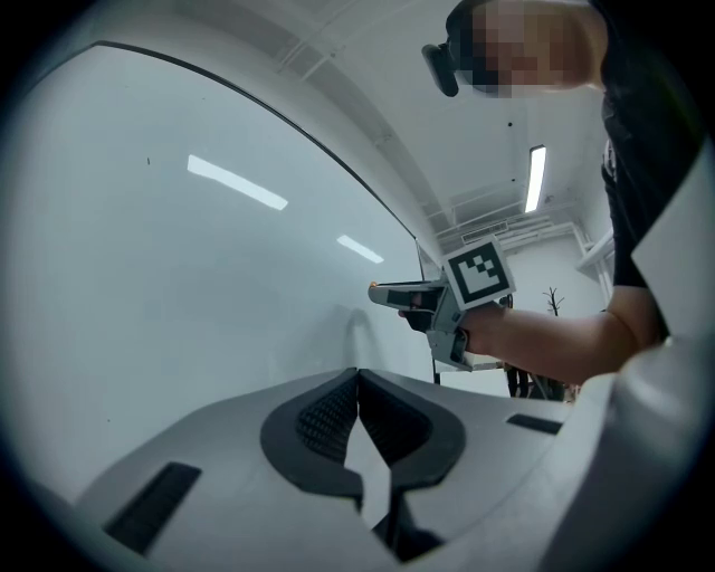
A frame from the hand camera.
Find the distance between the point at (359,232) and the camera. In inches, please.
~14.5 inches
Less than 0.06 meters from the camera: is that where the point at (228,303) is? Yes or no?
no
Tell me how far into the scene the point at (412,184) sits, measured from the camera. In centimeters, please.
~240.1 centimeters
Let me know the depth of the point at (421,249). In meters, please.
~2.206 meters
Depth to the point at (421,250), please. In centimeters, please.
~223.7 centimeters
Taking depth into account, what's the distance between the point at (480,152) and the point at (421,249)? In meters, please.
~1.677 meters
